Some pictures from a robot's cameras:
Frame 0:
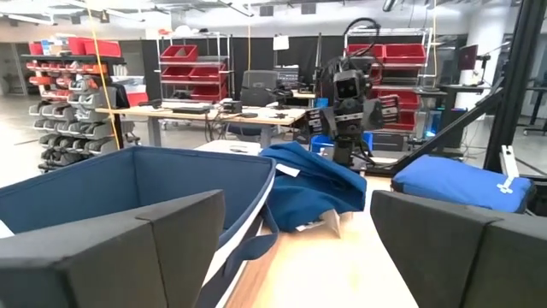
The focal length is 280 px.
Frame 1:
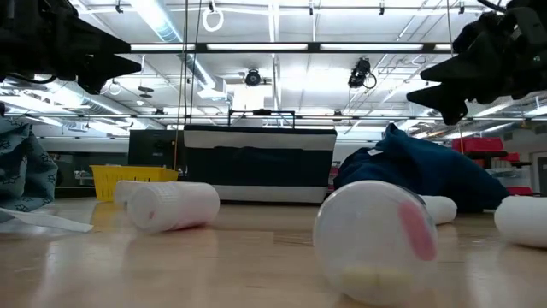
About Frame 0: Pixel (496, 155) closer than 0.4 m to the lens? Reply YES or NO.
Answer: NO
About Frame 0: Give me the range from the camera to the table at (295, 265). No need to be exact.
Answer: 0.40 m
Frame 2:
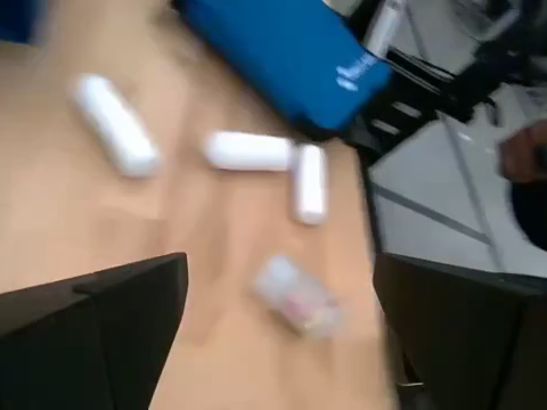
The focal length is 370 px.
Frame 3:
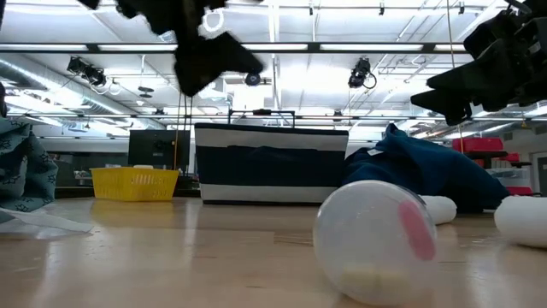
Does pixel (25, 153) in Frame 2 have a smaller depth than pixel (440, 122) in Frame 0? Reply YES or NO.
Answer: YES
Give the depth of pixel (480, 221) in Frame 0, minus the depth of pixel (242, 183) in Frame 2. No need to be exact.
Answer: -0.26 m
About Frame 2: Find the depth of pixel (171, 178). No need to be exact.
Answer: 0.28 m
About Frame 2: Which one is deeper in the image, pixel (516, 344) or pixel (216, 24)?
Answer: Pixel (216, 24)
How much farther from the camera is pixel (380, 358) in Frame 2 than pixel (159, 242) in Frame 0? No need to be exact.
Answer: 0.23 m
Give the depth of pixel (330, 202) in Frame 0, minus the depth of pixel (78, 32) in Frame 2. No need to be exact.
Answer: 0.17 m
